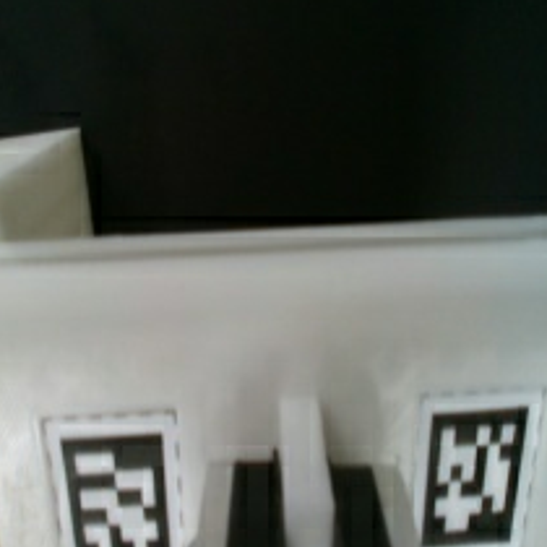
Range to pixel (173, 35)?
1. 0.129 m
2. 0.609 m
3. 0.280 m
1
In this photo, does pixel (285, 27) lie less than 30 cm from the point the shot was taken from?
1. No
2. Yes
2
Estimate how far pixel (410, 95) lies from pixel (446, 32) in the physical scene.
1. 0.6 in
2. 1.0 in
1
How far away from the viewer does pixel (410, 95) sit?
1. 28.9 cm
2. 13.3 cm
2
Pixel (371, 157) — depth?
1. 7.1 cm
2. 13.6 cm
2
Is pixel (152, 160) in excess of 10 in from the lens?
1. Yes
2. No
2
